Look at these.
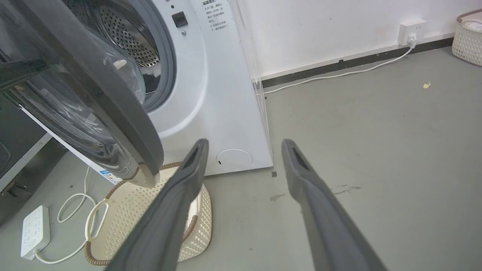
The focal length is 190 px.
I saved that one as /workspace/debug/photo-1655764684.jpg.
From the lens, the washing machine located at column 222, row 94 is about 41.0 cm away.
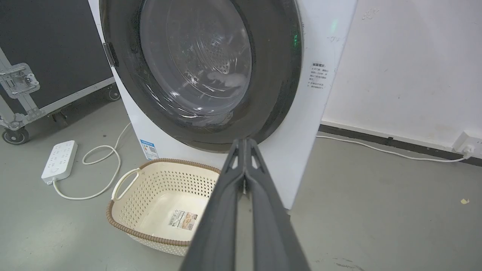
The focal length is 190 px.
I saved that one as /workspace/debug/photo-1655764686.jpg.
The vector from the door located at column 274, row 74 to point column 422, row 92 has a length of 80.3 cm.
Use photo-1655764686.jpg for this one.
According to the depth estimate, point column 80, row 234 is 56.0 cm from the camera.
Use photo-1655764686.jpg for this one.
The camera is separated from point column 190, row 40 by 44.0 cm.
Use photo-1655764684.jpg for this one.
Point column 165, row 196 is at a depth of 7.1 cm.
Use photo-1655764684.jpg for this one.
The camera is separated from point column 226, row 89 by 40.1 cm.
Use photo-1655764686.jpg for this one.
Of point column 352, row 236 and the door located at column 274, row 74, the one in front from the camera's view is the door located at column 274, row 74.
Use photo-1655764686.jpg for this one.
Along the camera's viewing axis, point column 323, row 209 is 64.2 cm out.
